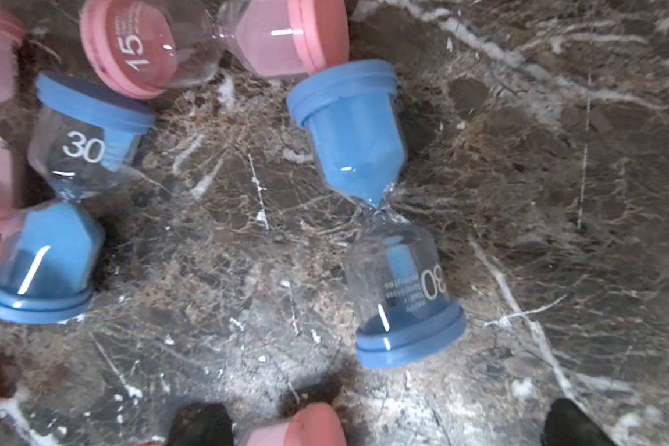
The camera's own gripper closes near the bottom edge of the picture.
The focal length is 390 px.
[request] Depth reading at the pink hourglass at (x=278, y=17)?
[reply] Roughly 14.3 cm.
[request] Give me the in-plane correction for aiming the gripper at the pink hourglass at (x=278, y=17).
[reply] Left: 4.1 cm and up: 8.0 cm.
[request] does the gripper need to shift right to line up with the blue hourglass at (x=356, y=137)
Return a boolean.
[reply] False
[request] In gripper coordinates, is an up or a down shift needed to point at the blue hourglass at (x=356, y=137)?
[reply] Up.
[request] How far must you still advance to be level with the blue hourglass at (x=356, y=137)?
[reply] Roughly 7.4 cm.
